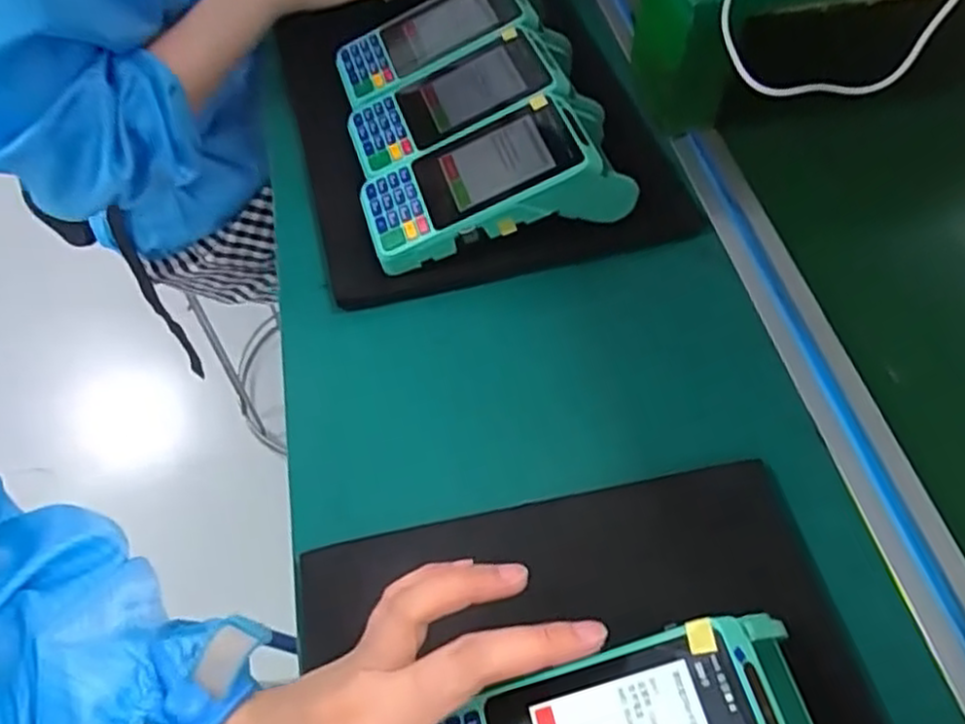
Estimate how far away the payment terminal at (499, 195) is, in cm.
47.6
